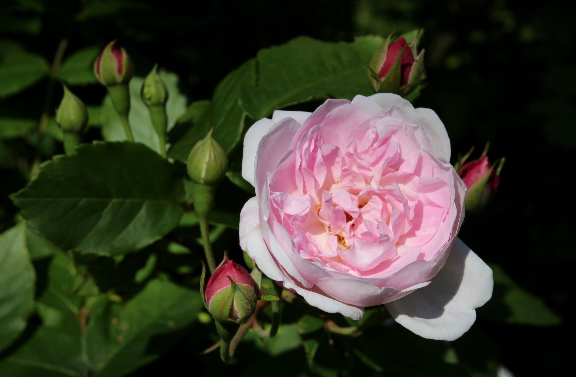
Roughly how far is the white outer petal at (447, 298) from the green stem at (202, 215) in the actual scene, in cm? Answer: 7.8
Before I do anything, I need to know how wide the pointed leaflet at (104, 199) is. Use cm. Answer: 3.6
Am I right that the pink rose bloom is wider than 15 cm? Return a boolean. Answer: False
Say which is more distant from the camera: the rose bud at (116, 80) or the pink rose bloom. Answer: rose bud
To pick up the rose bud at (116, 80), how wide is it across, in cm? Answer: 1.0
